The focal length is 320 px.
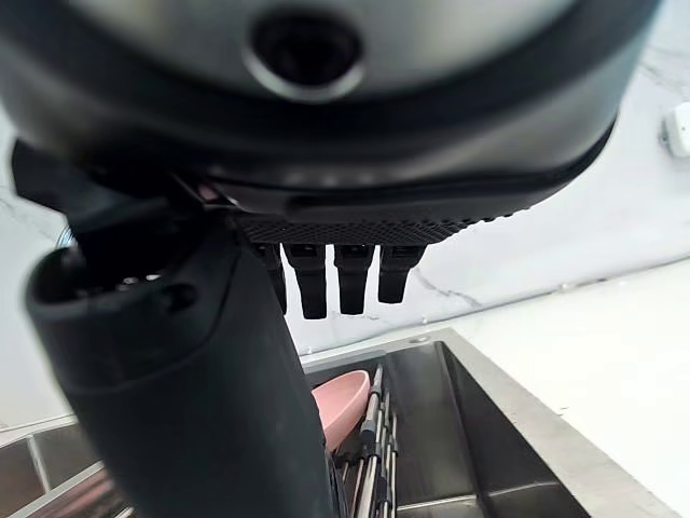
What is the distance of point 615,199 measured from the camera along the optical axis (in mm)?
489

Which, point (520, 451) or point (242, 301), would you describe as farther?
point (520, 451)

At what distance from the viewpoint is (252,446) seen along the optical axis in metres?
0.065

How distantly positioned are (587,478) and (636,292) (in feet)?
1.373

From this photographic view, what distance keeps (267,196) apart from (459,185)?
37 mm

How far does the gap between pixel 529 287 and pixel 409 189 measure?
0.545 metres

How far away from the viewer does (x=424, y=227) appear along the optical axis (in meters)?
0.079

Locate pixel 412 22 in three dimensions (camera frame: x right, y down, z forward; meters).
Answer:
(0.009, -0.033, 0.044)

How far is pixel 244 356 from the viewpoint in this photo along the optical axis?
6.3 cm

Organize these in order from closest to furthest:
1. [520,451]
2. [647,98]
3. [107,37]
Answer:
[107,37] → [520,451] → [647,98]

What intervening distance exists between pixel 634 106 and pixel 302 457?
0.656 meters

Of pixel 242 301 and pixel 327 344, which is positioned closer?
pixel 242 301

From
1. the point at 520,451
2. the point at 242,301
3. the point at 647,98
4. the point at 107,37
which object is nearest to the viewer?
the point at 107,37

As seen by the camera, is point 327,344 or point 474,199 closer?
point 474,199

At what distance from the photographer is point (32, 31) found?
0.039 meters

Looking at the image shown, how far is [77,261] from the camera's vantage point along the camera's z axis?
0.185 feet

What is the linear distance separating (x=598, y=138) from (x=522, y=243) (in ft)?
1.707

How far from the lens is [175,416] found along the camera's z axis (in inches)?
2.22

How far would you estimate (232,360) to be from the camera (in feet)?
0.199

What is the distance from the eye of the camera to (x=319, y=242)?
90 mm

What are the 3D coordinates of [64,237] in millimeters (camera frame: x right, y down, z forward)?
(-565, -67, 655)

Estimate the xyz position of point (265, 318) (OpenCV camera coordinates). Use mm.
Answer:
(-17, 10, 69)

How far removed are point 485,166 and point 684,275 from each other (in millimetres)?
535
